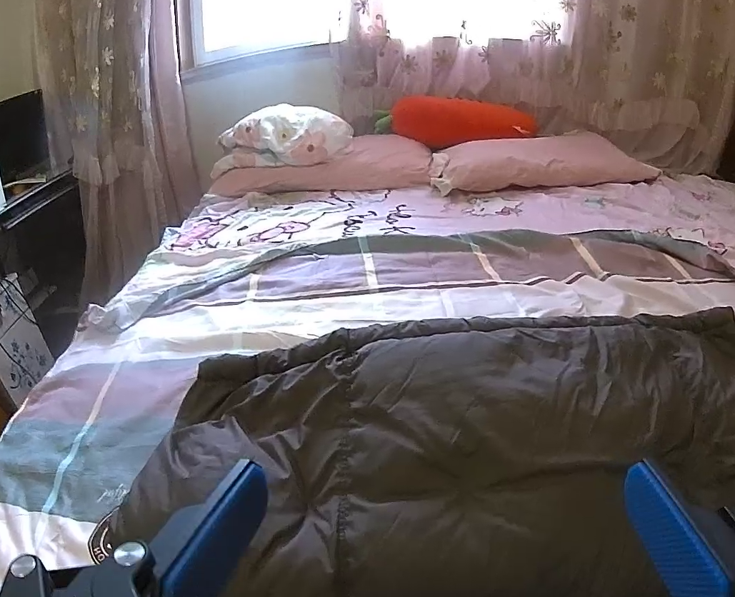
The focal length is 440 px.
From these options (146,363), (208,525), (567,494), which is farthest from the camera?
(146,363)

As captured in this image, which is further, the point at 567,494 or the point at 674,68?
the point at 674,68

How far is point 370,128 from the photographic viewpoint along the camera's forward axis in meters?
1.368

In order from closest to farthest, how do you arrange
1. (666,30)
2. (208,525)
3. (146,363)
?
(208,525) < (146,363) < (666,30)

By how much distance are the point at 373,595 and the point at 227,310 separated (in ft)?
1.757

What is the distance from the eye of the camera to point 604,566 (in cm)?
18.2

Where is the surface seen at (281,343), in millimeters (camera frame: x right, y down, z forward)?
(-114, 58, 571)

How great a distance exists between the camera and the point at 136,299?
2.375 feet

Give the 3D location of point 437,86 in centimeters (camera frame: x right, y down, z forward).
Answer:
(20.6, -70.9, 132.5)

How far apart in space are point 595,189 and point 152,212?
1.418 meters

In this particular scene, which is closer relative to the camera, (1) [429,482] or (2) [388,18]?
(1) [429,482]

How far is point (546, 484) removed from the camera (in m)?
0.217

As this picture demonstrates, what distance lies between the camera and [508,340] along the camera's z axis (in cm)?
29.3

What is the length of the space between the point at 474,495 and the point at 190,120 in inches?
64.28

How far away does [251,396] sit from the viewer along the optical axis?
307 millimetres

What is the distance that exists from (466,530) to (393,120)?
130.9 cm

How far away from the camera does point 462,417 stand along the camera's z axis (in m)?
0.250

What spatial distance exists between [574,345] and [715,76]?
5.445 feet

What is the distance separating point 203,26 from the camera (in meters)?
1.349

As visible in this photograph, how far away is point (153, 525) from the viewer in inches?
9.01

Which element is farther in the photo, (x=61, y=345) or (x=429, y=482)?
(x=61, y=345)

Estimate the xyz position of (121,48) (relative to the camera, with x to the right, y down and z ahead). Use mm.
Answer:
(-885, -875, 1165)

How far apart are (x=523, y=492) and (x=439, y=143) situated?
123.7 cm
